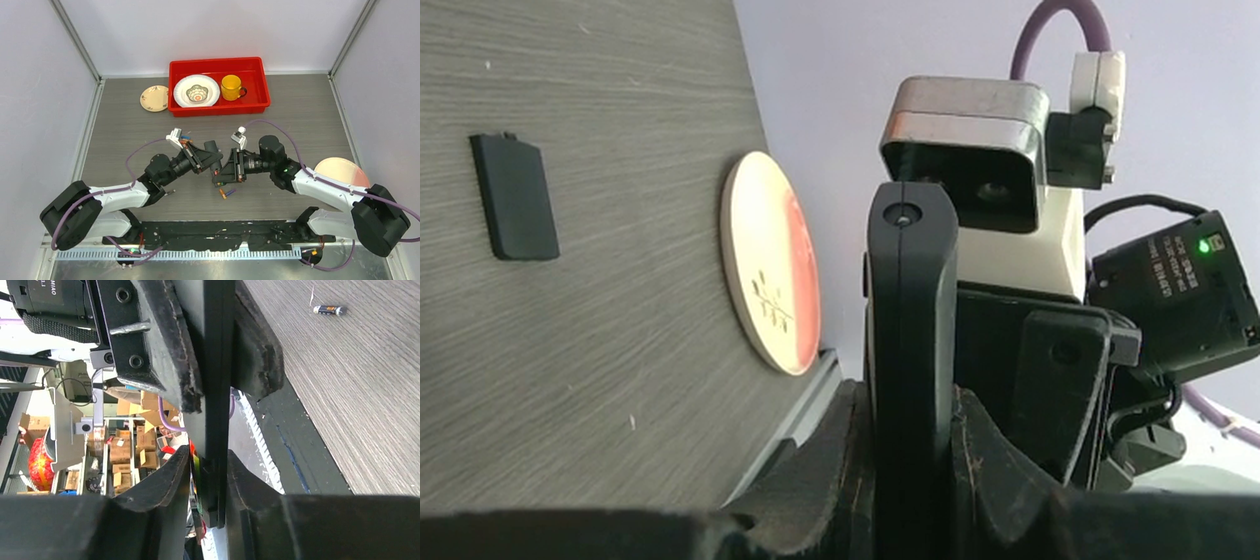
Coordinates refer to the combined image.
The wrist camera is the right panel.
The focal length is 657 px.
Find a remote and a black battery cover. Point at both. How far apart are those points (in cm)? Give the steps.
Remote: at (907, 299), depth ~ 8.8 cm
Black battery cover: at (515, 194), depth ~ 30.1 cm
Gap in the image plane ~ 19.6 cm
Depth gap = 30.1 - 8.8 = 21.3 cm
Total distance = sqrt(gap in the image plane**2 + depth gap**2) = sqrt(19.6**2 + 21.3**2) = 28.9 cm
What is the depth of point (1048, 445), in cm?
17.9
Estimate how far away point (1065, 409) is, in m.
0.18
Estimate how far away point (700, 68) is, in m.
0.54
